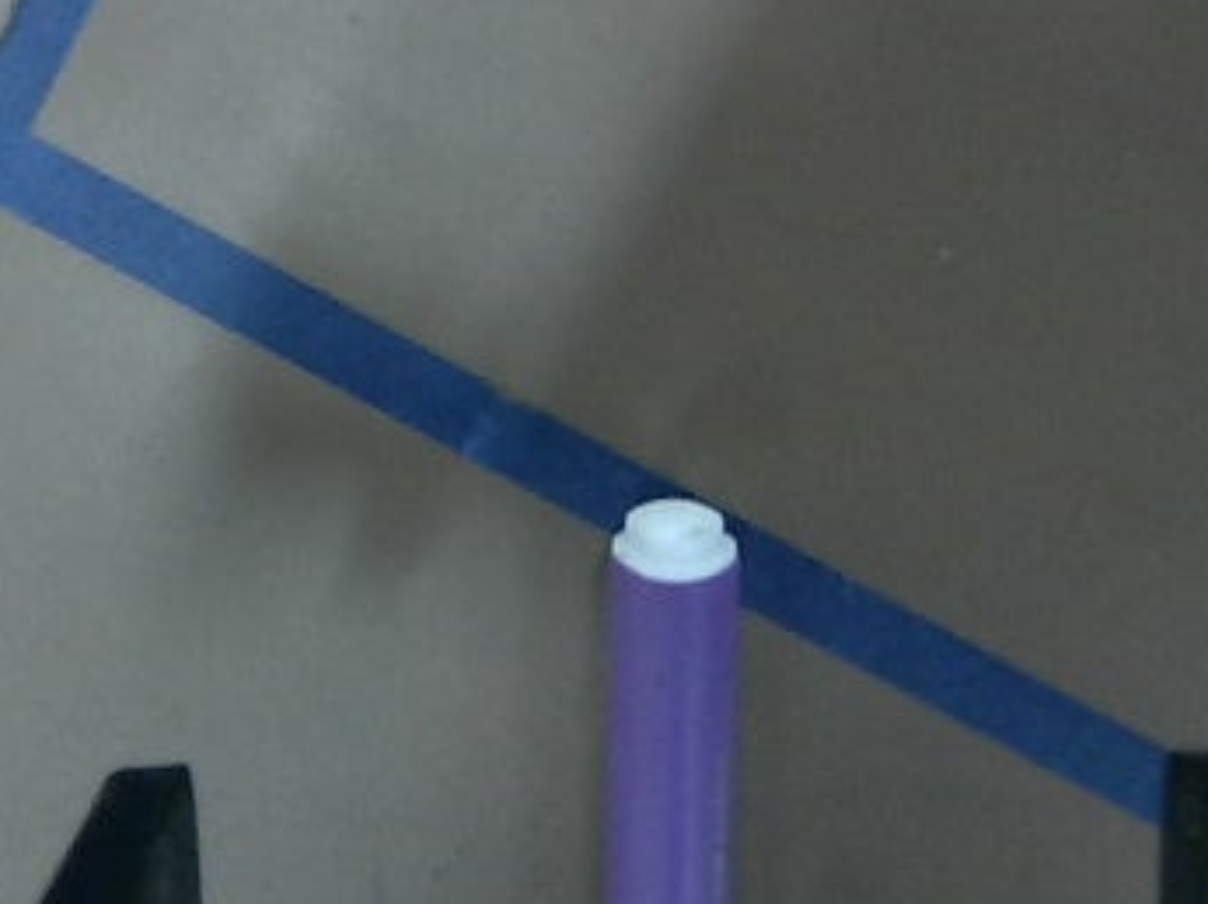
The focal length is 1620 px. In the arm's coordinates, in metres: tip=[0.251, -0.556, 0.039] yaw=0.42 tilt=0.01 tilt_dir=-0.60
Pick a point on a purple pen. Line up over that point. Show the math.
Purple pen: at (679, 577)
Spot straight below the gripper: (646, 655)
Error right in the image ≈ 0.005 m
Error up in the image ≈ 0.011 m
Image right, in the arm's axes = (cos(yaw), sin(yaw)) = (cos(0.42), sin(0.42)) = (0.913, 0.408)
Image up, in the arm's axes = (-sin(yaw), cos(yaw)) = (-0.408, 0.913)
Move = error right × image right + error up × image up = 0.005 × (0.913, 0.408) + 0.011 × (-0.408, 0.913) = (0.000, 0.012) m
New position = tip + move = (0.251, -0.556) + (0.000, 0.012) = (0.251, -0.544) m
Length of the move = √(0.000² + 0.012²) = 0.012 m
Lined up before the move (within 0.02 m)? 0.012 < 0.02, so yes
